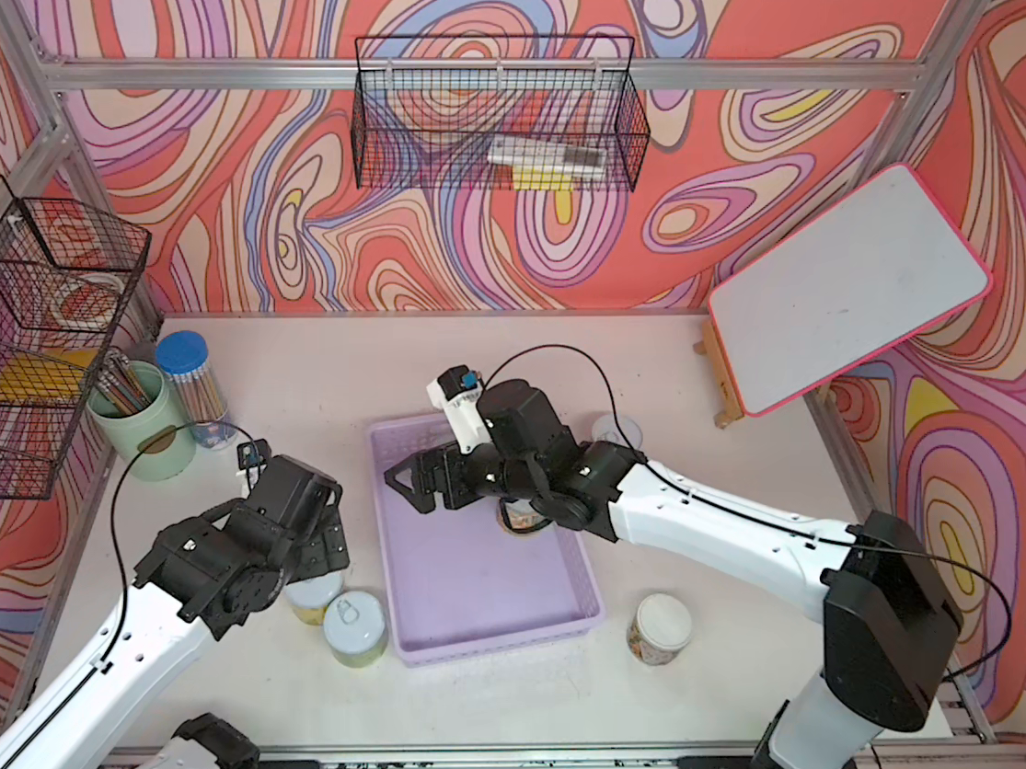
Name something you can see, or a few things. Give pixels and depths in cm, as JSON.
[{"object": "pink framed whiteboard", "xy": [788, 322], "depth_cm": 110.3}, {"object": "wooden easel stand", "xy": [733, 408], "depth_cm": 103.5}, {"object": "green pencil cup", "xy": [133, 407], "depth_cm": 93.9}, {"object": "blue lid pencil tube", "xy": [182, 354], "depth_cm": 90.8}]
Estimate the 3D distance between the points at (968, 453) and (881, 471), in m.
0.186
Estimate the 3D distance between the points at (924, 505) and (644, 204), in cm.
59.8
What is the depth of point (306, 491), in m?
0.580
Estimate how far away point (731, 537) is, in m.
0.522
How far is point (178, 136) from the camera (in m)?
0.995
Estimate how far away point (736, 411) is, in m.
1.035
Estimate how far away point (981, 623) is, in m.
0.846
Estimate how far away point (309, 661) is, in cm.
85.2
